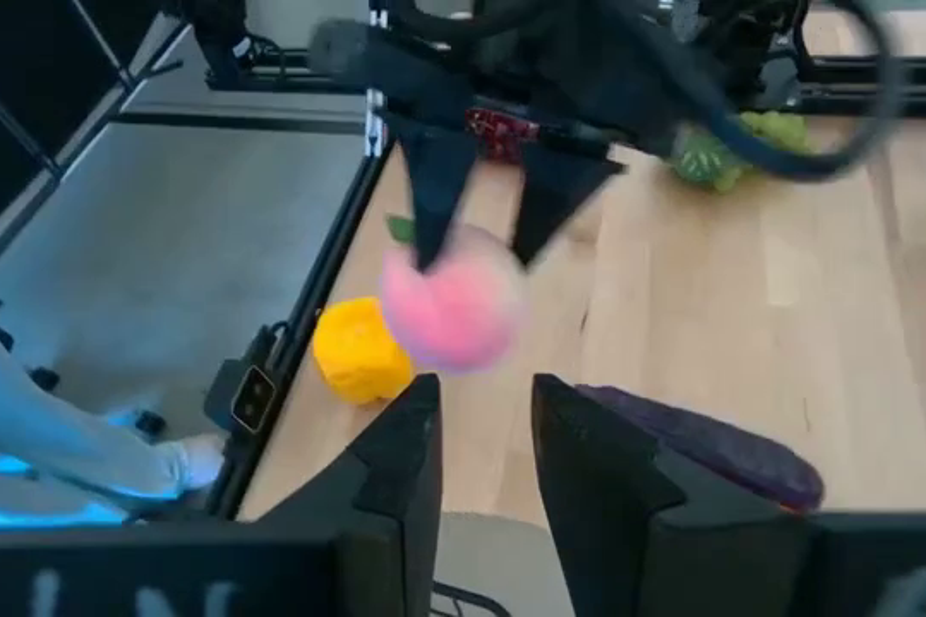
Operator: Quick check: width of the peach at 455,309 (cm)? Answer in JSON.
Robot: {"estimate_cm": 7.1}
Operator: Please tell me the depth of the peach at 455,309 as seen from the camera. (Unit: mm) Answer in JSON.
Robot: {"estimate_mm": 258}
